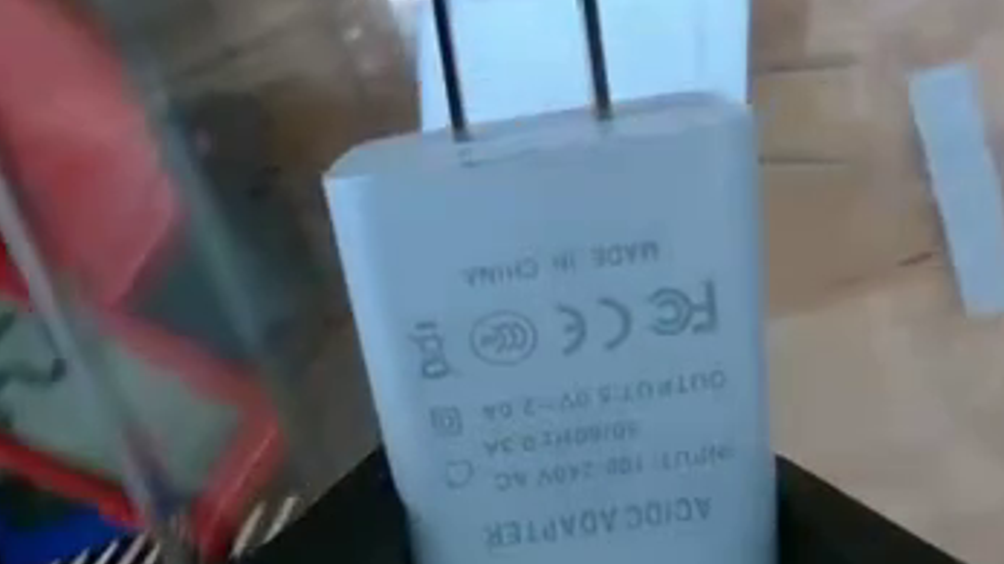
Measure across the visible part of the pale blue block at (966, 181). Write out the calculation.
True size: about 4.2 cm
Edges: (937, 67), (1000, 314)
Size in pixels = sqrt((1000 - 937)^2 + (314 - 67)^2) = 255 px
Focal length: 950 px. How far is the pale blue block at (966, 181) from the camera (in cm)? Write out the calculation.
Depth = focal length * true size / size in pixels = 950 * 4.2 / 255 = 15.6 cm
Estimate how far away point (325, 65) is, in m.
0.164
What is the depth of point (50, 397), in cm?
15.9
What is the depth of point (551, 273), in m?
0.076
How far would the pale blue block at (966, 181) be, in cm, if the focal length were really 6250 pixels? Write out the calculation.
Depth = focal length * true size / size in pixels = 6250 * 4.2 / 255 = 102.9 cm
